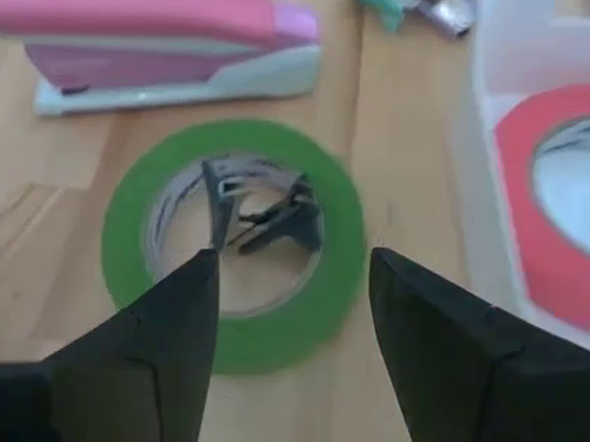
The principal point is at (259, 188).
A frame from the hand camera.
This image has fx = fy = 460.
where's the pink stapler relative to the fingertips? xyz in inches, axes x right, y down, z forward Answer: (-2.7, -3.6, 4.8)
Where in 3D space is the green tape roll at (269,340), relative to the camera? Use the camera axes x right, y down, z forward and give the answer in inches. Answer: (0.2, 2.4, 7.2)
